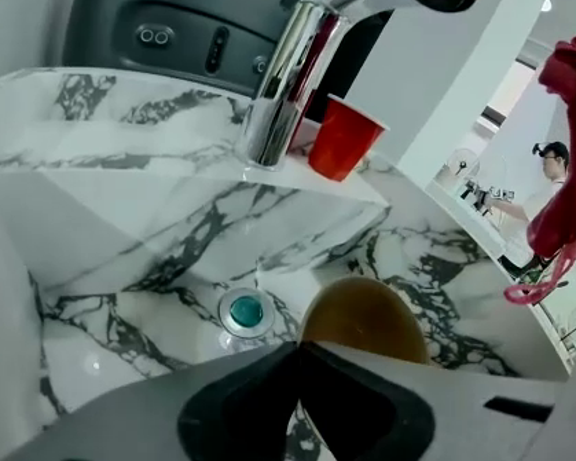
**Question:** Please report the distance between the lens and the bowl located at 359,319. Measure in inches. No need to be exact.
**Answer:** 6

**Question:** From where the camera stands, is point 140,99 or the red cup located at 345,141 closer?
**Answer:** point 140,99

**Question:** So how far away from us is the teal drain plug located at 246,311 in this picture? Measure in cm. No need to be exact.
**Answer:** 21

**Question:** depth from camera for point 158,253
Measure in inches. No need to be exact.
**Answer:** 6

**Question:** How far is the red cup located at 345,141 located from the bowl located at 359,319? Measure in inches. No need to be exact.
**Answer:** 7

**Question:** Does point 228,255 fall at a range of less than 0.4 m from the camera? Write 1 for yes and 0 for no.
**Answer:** 1

